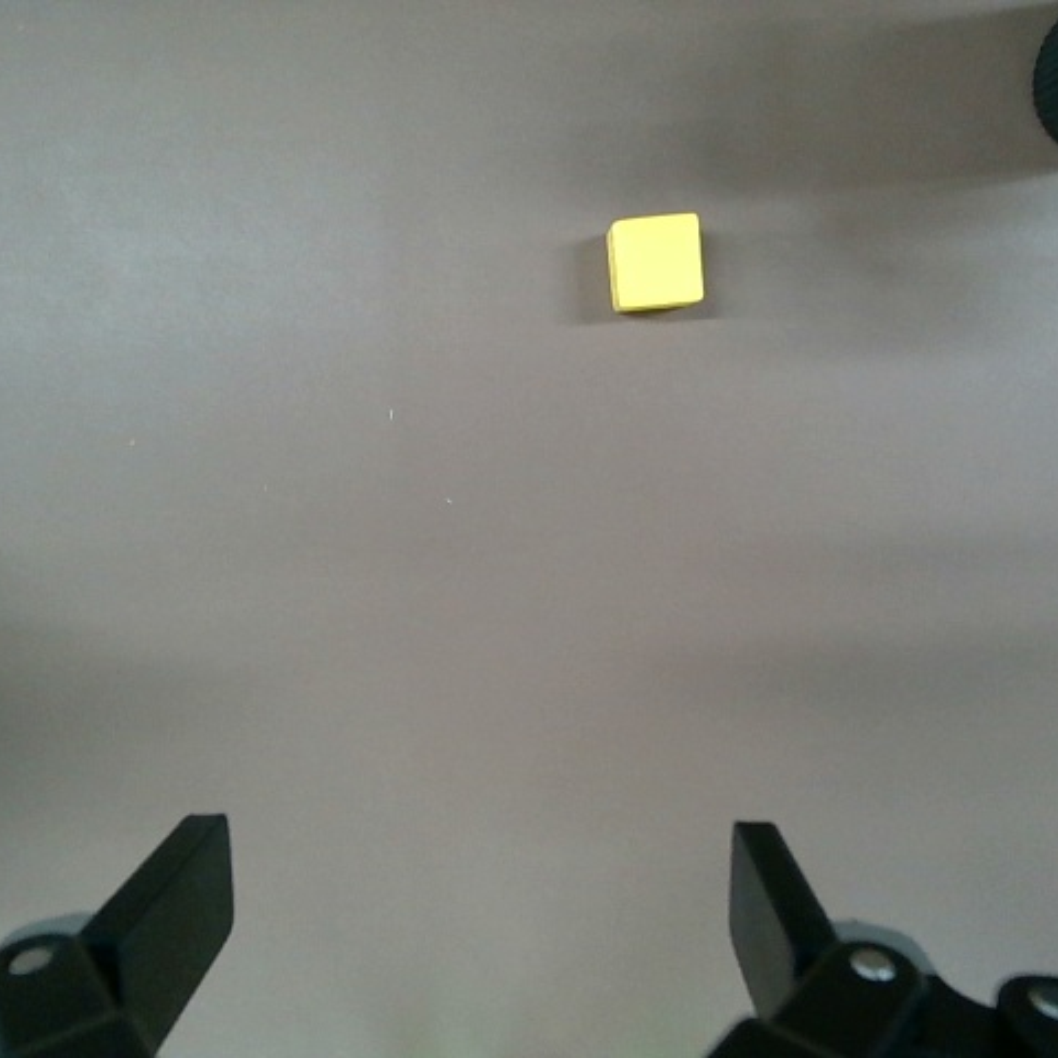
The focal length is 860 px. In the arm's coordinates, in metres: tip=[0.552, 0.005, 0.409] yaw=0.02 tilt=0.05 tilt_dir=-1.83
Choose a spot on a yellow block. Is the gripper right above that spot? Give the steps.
Yellow block: at (655, 252)
Going straight down, the gripper lands at: (532, 518)
Error right in the picture ≈ 0.074 m
Error up in the picture ≈ 0.162 m
Picture right, in the arm's axes = (cos(yaw), sin(yaw)) = (cos(0.02), sin(0.02)) = (1.000, 0.020)
Picture up, in the arm's axes = (-sin(yaw), cos(yaw)) = (-0.020, 1.000)
Move = error right × picture right + error up × picture up = 0.074 × (1.000, 0.020) + 0.162 × (-0.020, 1.000) = (0.071, 0.163) m
Goal = tip + move = (0.552, 0.005) + (0.071, 0.163) = (0.623, 0.168) m
Distance to move = √(0.071² + 0.163²) = 0.178 m
Lined up (within 0.02 m)? 0.178 ≥ 0.02, so no
